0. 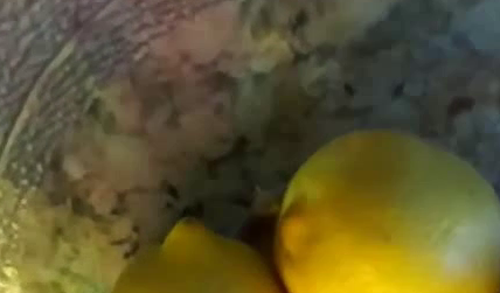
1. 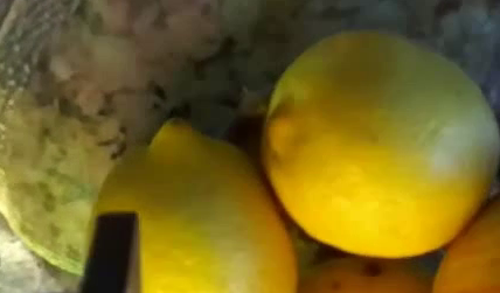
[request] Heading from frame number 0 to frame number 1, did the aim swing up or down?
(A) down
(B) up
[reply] (A) down
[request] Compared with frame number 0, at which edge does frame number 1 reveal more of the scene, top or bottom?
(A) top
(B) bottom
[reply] (B) bottom
